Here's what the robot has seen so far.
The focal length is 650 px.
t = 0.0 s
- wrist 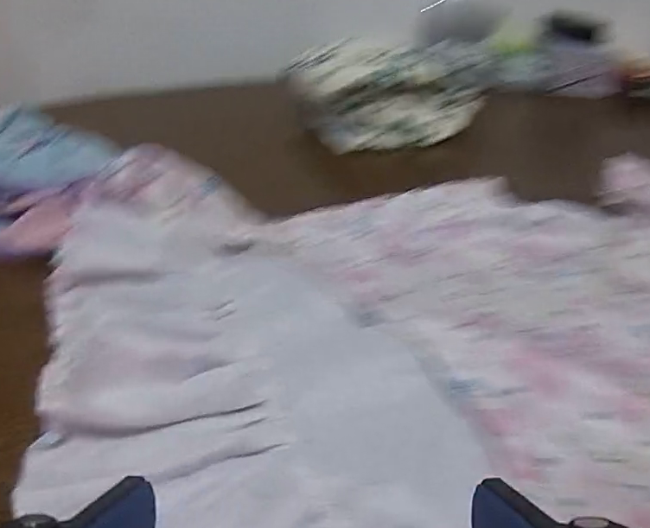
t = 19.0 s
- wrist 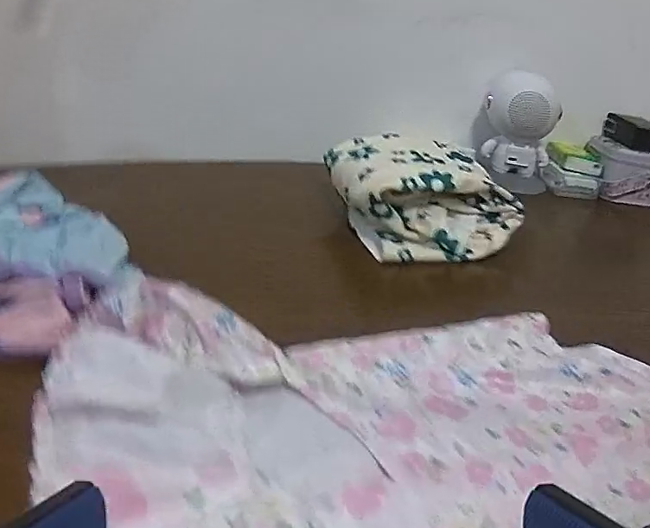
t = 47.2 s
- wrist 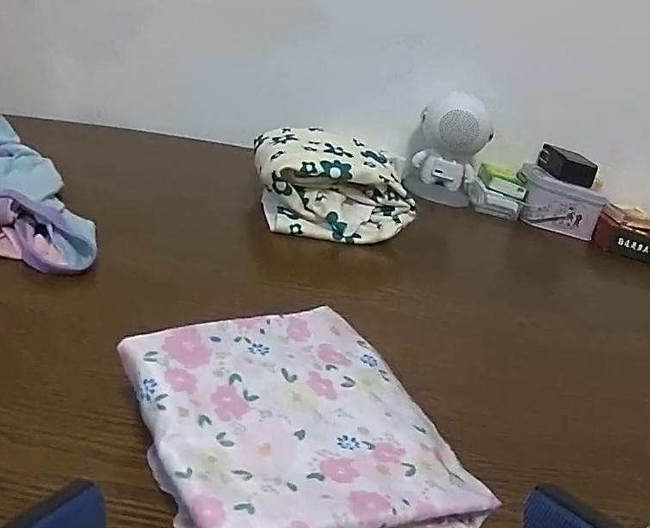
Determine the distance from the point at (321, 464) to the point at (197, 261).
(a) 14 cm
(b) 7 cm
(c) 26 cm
c
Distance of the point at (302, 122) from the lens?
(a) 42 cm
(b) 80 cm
b
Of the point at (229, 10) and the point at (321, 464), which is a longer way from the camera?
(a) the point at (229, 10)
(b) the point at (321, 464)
a
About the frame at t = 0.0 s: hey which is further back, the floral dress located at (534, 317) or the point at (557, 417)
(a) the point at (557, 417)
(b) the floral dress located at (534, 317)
b
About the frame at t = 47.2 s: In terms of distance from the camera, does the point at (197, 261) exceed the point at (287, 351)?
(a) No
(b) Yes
b
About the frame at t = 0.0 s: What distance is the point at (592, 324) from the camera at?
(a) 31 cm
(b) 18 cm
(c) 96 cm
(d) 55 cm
a
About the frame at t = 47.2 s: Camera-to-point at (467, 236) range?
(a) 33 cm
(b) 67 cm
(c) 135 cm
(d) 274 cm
b
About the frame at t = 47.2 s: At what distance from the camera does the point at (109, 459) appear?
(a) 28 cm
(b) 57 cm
a
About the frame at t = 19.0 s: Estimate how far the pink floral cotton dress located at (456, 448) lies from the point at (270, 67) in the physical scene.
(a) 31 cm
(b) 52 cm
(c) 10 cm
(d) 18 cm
b
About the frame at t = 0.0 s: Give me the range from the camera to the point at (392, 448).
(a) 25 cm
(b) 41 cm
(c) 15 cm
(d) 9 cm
a
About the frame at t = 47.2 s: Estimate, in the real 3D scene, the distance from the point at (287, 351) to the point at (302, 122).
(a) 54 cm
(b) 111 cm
a
